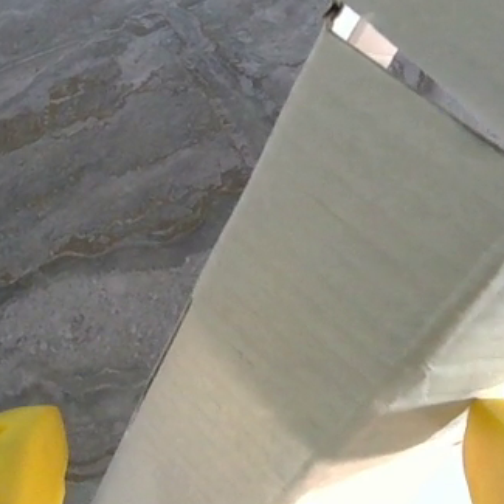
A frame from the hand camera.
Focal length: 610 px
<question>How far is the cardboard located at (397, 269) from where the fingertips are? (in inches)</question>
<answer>1.6 inches.</answer>
